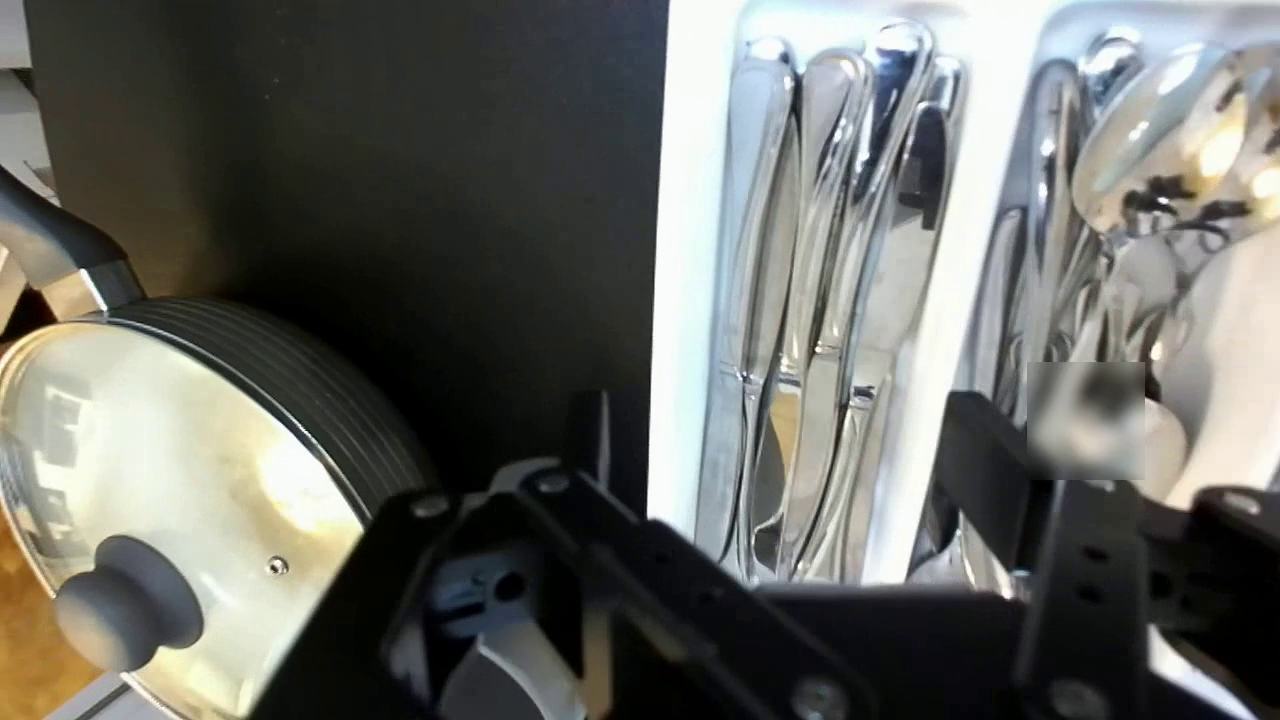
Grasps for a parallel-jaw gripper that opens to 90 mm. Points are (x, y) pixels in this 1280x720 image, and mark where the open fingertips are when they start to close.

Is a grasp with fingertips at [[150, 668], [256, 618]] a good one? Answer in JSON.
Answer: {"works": false, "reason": "slips"}

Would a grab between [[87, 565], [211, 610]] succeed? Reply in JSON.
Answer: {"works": true}

